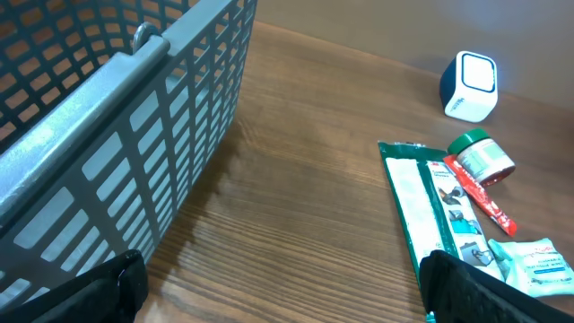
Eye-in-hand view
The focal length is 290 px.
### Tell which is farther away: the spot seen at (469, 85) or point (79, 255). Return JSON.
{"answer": "spot seen at (469, 85)"}

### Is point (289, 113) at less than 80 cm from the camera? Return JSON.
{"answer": true}

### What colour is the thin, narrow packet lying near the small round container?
Red

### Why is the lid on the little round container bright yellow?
The lid on the little round container is actually green, not yellow.

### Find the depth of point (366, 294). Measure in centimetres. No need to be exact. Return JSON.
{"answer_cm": 36}

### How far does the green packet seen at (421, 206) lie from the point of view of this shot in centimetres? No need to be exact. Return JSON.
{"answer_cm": 44}

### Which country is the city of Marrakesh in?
Marrakesh is in Morocco.

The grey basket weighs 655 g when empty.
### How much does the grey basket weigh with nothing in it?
The grey basket weighs 655 g when empty.

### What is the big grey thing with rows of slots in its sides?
It is a plastic basket with slotted sides.

